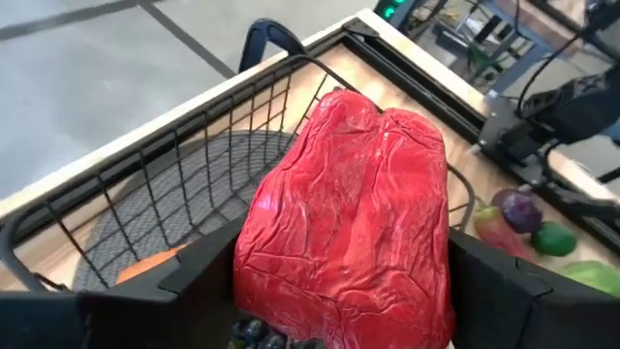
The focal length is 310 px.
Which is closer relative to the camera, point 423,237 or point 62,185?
point 423,237

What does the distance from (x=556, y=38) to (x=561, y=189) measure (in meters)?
1.034

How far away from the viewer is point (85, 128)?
1.215m

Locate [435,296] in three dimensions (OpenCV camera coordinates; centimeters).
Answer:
(3.0, 2.9, 7.6)

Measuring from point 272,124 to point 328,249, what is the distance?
351 mm

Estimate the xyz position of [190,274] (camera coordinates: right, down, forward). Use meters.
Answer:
(-0.025, 0.020, 0.064)

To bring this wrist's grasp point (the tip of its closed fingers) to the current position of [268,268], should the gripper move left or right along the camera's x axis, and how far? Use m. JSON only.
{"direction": "left", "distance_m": 0.021}

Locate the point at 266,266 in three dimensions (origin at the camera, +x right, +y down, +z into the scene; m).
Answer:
(-0.011, 0.022, 0.079)

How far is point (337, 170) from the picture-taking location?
8.9 cm

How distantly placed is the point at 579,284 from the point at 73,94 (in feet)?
5.359

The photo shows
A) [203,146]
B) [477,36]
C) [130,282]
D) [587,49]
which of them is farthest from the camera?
[477,36]

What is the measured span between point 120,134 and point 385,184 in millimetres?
1420

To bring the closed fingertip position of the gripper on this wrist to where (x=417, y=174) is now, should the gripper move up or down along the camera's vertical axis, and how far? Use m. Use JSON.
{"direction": "up", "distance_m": 0.020}

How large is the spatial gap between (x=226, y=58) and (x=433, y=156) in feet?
5.908

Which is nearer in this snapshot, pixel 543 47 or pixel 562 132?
pixel 562 132

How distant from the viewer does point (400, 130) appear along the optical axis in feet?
0.310

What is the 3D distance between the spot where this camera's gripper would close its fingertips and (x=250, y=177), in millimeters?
261

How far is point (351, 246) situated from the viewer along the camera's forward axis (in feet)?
0.263

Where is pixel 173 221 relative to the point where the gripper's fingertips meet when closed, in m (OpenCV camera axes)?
(-0.144, 0.024, 0.193)

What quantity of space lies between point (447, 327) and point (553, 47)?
158.4cm

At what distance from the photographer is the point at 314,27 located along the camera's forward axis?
7.156 feet

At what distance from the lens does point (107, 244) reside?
274 millimetres

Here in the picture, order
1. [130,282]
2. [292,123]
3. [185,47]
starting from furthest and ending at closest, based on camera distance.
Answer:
[185,47], [292,123], [130,282]

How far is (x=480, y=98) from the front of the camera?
0.644 m

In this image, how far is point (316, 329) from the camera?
77mm

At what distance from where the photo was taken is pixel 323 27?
7.251 feet
